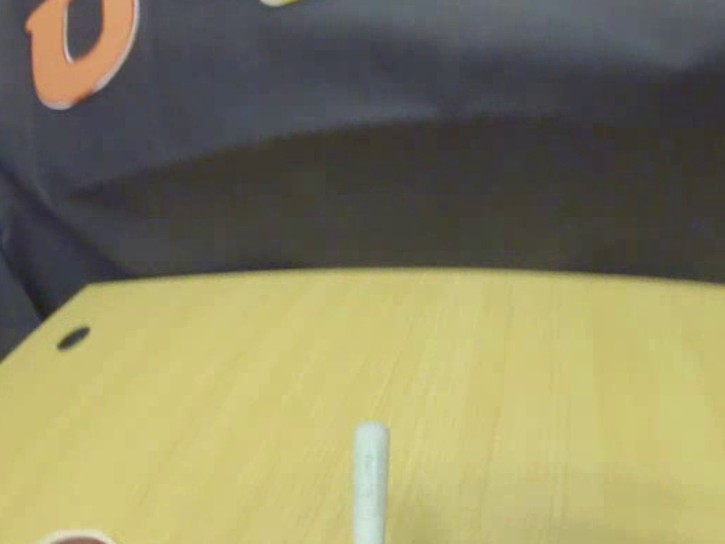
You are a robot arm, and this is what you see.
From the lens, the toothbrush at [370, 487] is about 127 mm away.
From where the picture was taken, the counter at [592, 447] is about 207 mm away.
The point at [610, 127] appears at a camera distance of 299 mm.
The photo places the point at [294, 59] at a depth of 377 mm.
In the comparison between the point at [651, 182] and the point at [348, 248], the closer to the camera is the point at [651, 182].
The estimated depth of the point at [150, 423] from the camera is 312 mm.
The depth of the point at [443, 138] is 364 mm.
